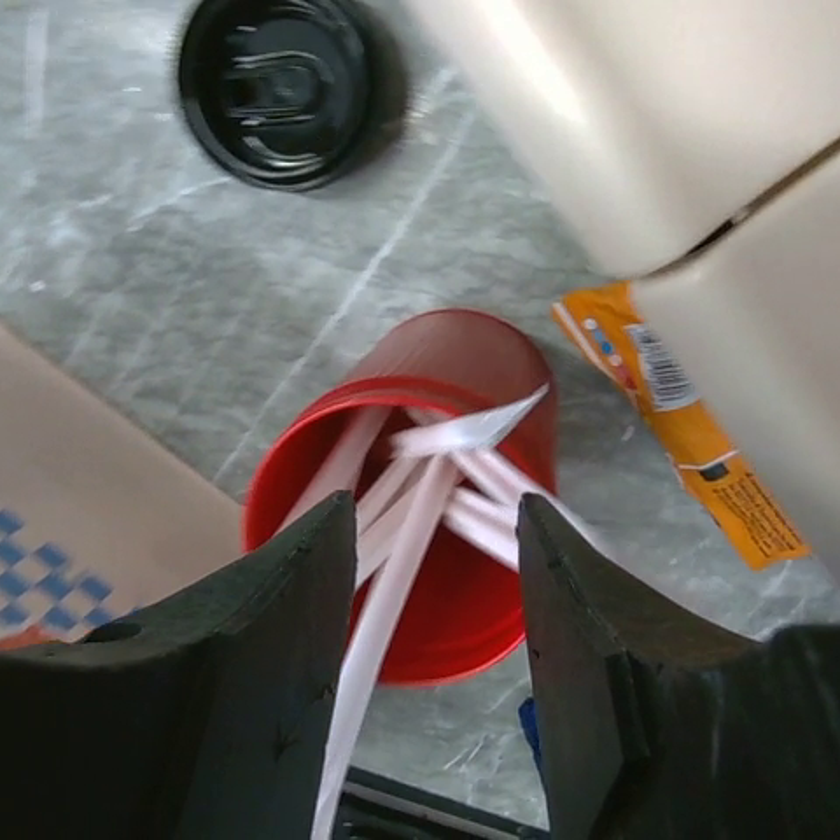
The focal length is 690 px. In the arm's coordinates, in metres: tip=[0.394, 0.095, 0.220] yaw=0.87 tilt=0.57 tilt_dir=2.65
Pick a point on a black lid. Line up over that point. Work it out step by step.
Black lid: at (279, 83)
Going straight down, the gripper lands at: (479, 398)
Offset right in the image: about -0.103 m
Offset up in the image: about 0.109 m
Image right, in the arm's axes = (cos(yaw), sin(yaw)) = (cos(0.87), sin(0.87)) = (0.645, 0.764)
Image up, in the arm's axes = (-sin(yaw), cos(yaw)) = (-0.764, 0.645)
Move = offset right * image right + offset up * image up = -0.103 * (0.645, 0.764) + 0.109 * (-0.764, 0.645) = (-0.150, -0.008) m
Target = tip + move = (0.394, 0.095) + (-0.150, -0.008) = (0.244, 0.087) m
Distance to move = sqrt((-0.150)^2 + (-0.008)^2) = 0.150 m
Already lined up (within 0.02 m)? 0.150 >= 0.02, so no
